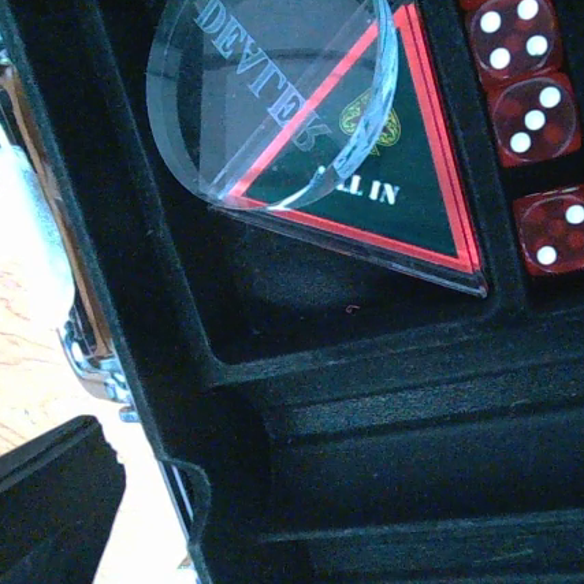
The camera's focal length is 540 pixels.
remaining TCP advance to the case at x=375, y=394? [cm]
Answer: Roughly 3.8 centimeters
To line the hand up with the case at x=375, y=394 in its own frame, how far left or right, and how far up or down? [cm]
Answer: 0.2 centimeters right and 2.1 centimeters down
